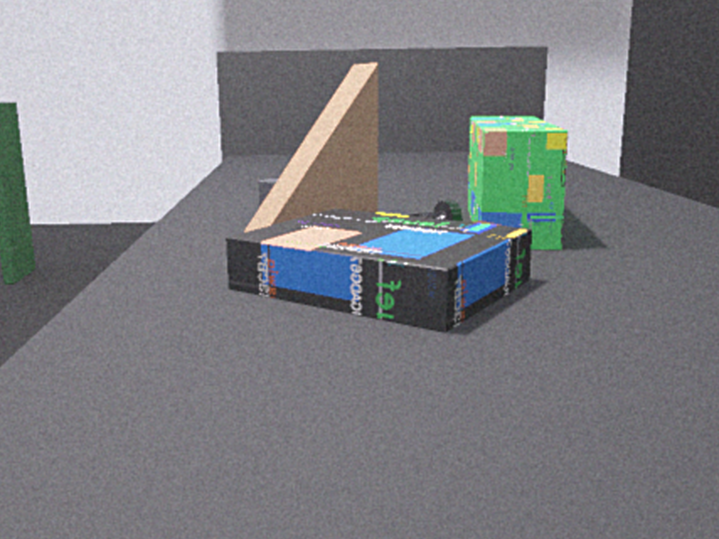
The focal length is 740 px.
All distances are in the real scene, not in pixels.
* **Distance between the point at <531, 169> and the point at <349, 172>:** 134 millimeters
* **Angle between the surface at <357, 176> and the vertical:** 0°
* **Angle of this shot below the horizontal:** 15°
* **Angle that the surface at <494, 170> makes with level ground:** 90°
